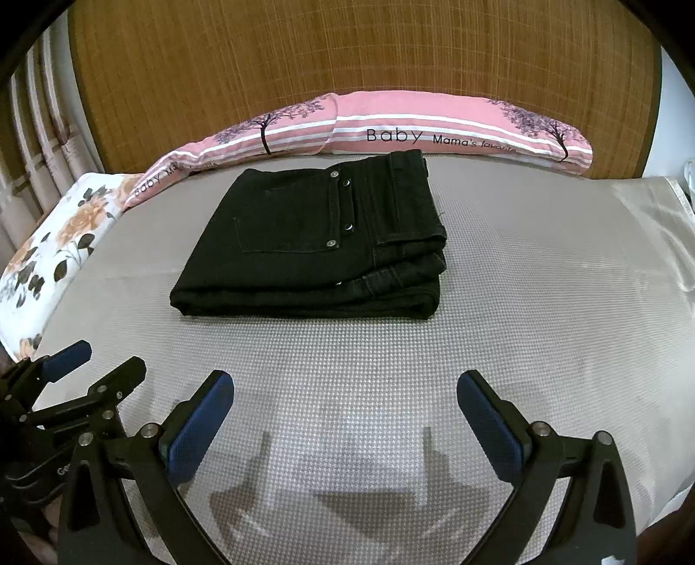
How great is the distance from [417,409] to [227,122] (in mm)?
775

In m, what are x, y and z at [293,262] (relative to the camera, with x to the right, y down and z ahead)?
(-0.045, -0.029, 0.229)

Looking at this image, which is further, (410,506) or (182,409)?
(410,506)

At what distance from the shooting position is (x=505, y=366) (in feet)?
0.593

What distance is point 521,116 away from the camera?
360mm

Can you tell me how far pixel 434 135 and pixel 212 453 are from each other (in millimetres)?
516

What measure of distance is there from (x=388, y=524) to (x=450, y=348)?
139mm

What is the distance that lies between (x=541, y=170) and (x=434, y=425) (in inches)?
20.20

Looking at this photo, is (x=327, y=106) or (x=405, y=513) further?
(x=327, y=106)

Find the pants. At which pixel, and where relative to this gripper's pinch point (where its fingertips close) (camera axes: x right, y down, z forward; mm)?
(316,243), offset (-29, -87, 119)

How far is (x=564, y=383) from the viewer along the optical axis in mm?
160

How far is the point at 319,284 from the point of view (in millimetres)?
215

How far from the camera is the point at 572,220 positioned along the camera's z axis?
0.933 ft

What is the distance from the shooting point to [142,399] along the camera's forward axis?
0.190 meters

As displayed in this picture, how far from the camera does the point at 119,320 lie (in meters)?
0.258

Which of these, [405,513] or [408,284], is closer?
[405,513]

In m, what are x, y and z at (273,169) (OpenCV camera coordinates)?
(-0.133, -0.230, 0.438)

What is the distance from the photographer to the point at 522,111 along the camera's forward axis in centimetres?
36.3
